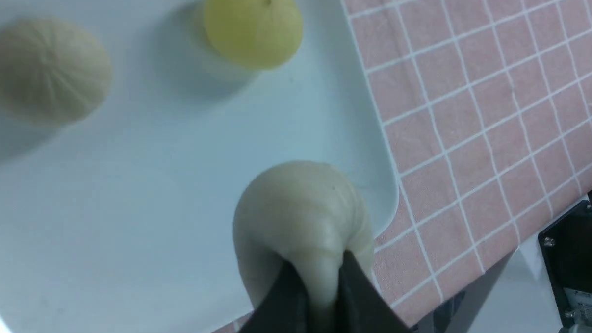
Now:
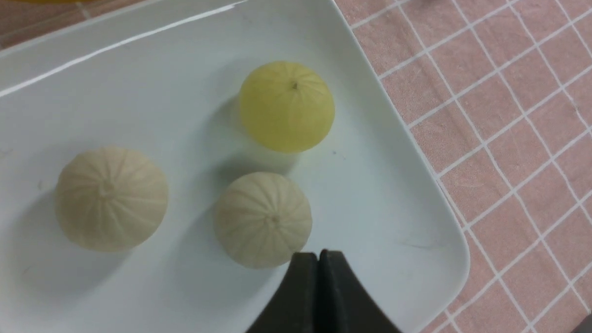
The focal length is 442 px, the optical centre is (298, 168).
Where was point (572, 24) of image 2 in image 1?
[526, 13]
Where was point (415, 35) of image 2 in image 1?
out of view
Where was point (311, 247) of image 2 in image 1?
[252, 168]
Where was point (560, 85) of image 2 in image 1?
[505, 66]
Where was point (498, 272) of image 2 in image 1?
[415, 223]
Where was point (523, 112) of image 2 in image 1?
[468, 83]
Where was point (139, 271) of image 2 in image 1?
[68, 158]
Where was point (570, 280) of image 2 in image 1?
[474, 242]
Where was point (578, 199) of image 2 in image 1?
[497, 172]
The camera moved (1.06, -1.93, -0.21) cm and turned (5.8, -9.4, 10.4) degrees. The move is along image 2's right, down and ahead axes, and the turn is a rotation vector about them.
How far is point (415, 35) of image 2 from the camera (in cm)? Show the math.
In image 1: out of view, so can't triangulate
Depth ≈ 33.5 cm
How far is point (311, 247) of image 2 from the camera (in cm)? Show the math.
In image 1: (252, 168)
Lens distortion: small
Without the rotation = (252, 168) rotated by (-5.8, 9.4, -10.4) degrees = (329, 214)
Disparity in y = 214 − 247 = -33 px
Pixels from centre = 214 − 168 = 46 px
Depth = (focal length × move down − pixels from centre × move ahead) ÷ disparity = (442 × (-1.93) − 46 × (-0.21)) ÷ (-33) = (-853.06 − (-9.66)) ÷ (-33) = -843.4 ÷ (-33) = 25.6 cm
